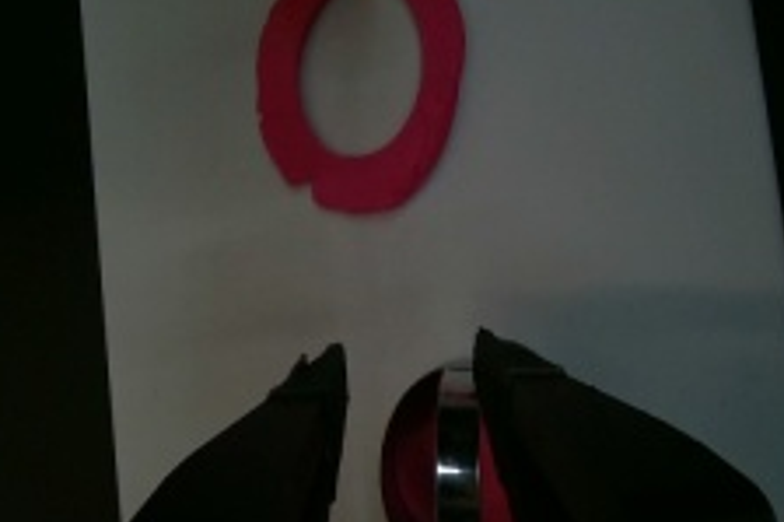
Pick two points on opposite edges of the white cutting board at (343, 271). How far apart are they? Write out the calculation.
True size ≈ 25.7 cm
Edge pixels: (107, 290), (781, 238)
Size in the image = √((781 − 107)² + (290 − 238)²) = 676 px
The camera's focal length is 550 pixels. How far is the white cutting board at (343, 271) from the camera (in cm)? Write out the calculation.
Depth = focal length × true size ÷ size in the image = 550 × 25.7 ÷ 676 = 20.9 cm
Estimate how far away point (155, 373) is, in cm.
22.6
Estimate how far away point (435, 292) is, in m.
0.21
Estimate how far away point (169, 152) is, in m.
0.23
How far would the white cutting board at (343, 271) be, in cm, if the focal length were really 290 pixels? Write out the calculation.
Depth = focal length × true size ÷ size in the image = 290 × 25.7 ÷ 676 = 11.0 cm
